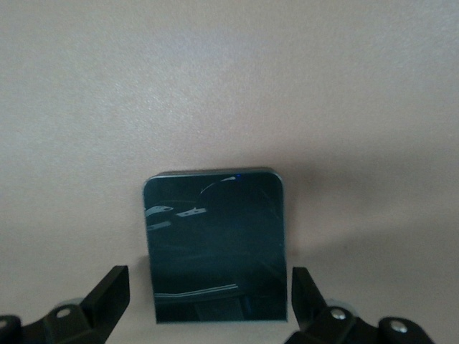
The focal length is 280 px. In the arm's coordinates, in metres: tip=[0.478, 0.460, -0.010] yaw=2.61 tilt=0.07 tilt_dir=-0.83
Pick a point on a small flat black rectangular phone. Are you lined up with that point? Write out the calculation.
Small flat black rectangular phone: pixel (214, 246)
Spot straight below the gripper: (213, 274)
Gap right in the image ≈ 0.004 m
Gap up in the image ≈ 0.023 m
Image right, in the arm's axes = (cos(yaw), sin(yaw)) = (cos(2.61), sin(2.61)) = (-0.862, 0.507)
Image up, in the arm's axes = (-sin(yaw), cos(yaw)) = (-0.507, -0.862)
Move = gap right * image right + gap up * image up = 0.004 * (-0.862, 0.507) + 0.023 * (-0.507, -0.862) = (-0.015, -0.018) m
Target = tip + move = (0.478, 0.460) + (-0.015, -0.018) = (0.463, 0.442) m
Distance to move = sqrt((-0.015)^2 + (-0.018)^2) = 0.023 m
Lined up (within 0.02 m)? 0.023 >= 0.02, so no
